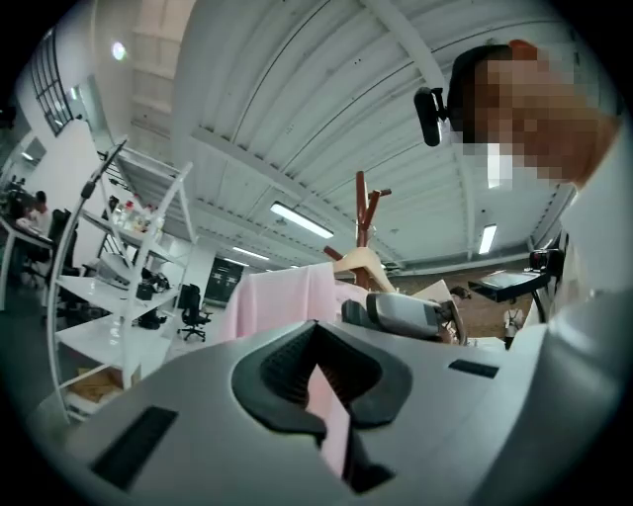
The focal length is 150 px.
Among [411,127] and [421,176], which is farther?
[421,176]

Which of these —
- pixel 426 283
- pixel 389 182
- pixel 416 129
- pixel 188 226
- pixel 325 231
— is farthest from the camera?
pixel 426 283

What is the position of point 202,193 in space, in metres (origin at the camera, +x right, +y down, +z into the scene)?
(-2.215, -1.147, 2.372)

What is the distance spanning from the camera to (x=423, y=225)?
241.6cm

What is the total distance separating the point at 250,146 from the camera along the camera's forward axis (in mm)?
1489

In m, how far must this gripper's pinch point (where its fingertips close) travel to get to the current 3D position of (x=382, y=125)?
1.700

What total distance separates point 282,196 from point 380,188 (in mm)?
1489

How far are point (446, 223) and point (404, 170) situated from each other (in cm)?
153.8

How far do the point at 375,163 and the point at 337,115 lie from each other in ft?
2.282

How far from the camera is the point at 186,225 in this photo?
4.339ft

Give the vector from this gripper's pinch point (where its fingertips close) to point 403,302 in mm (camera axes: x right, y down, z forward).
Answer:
(56, -15, -11)

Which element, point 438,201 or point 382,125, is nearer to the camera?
point 382,125

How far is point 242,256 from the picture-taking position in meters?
4.383

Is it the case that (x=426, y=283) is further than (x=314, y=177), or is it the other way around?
(x=426, y=283)

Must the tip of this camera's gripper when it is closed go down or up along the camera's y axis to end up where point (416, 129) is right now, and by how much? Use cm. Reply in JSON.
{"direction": "up", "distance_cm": 121.8}

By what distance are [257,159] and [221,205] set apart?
168.5 cm

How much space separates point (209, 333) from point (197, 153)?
361.7 centimetres

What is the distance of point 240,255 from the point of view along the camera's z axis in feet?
14.320

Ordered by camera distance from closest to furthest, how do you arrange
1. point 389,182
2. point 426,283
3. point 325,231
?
point 389,182
point 325,231
point 426,283

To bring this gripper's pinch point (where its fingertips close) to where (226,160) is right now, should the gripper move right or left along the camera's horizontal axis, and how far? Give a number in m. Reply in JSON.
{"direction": "left", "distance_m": 1.237}

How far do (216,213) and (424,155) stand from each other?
3.695 meters

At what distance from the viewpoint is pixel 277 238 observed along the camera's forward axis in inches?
143.63

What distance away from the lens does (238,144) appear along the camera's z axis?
1.457 metres

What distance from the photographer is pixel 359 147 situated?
4.520 ft

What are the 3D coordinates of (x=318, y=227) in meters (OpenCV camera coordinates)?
(0.037, -0.393, 2.374)

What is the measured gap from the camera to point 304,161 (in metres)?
1.668

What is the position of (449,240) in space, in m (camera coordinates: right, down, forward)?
(2.888, -0.252, 2.618)
